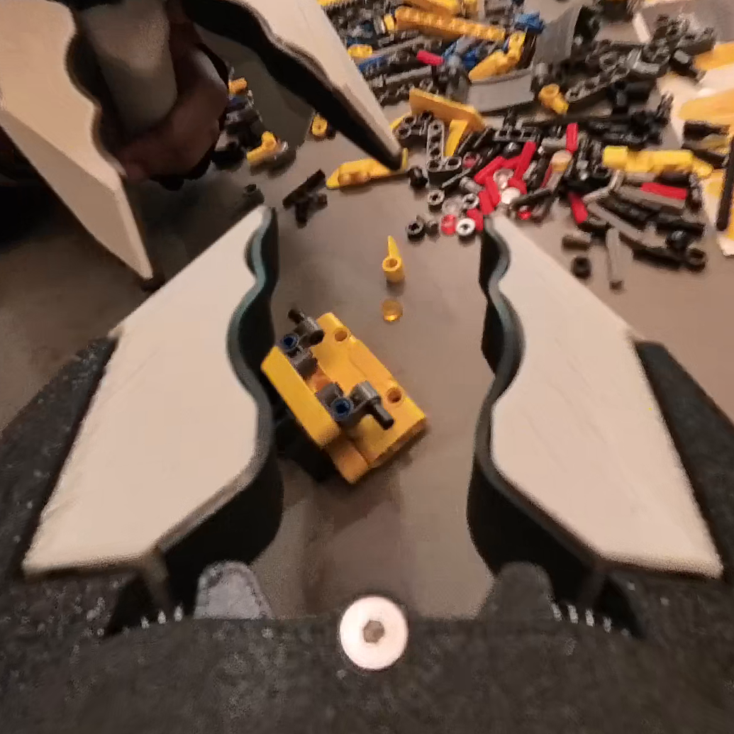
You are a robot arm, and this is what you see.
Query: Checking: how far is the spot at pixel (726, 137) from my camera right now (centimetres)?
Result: ~20.9 centimetres
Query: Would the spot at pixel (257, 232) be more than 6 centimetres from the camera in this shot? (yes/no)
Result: yes
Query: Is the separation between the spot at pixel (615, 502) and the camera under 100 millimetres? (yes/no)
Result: yes
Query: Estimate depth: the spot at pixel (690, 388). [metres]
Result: ~0.083 metres
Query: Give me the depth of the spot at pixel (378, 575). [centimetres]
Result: ~17.6 centimetres
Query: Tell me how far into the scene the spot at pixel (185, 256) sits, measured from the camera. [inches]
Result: ~10.1 inches
